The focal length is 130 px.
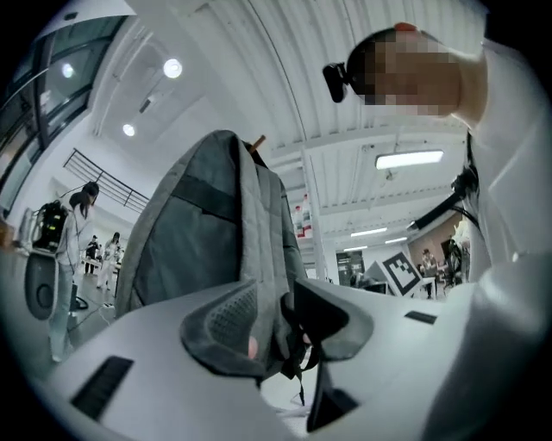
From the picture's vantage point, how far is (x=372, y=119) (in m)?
1.150

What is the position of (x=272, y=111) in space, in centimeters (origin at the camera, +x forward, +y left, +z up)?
(120.8, 3.5, 121.5)

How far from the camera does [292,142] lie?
1583 millimetres

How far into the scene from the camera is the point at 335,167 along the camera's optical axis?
6.306 feet

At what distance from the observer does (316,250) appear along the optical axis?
1.447 feet

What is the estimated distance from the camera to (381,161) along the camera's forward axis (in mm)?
1304

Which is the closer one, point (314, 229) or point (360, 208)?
point (314, 229)

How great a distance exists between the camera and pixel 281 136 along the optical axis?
1503 millimetres

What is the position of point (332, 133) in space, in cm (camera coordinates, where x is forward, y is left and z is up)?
(141.7, -72.5, 112.1)

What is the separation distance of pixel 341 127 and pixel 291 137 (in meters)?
0.654

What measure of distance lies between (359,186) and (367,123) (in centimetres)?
129.2

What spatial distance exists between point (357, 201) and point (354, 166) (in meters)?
1.123

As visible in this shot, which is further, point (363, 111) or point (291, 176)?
point (363, 111)

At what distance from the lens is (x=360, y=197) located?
101.81 inches

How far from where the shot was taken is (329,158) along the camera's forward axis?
1772 mm

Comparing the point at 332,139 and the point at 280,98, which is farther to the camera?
the point at 332,139

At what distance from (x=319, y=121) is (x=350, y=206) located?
210.0cm
